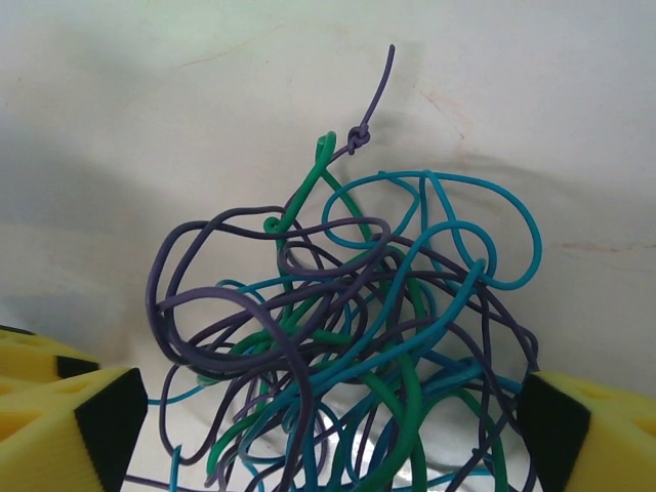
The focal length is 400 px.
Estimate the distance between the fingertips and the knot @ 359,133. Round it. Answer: About 0.09 metres straight-line.
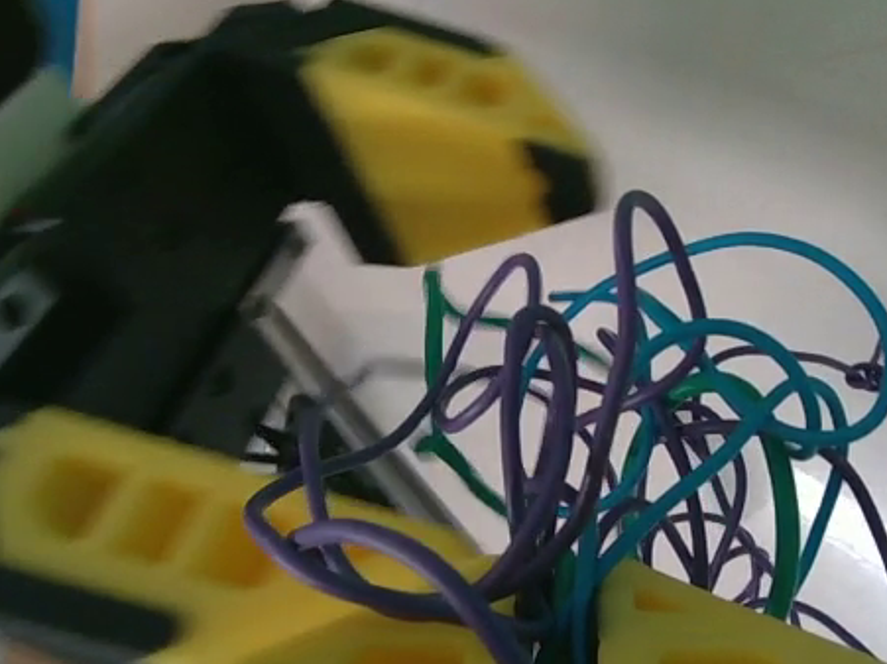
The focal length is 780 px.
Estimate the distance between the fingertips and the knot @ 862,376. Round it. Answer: About 0.16 metres straight-line.
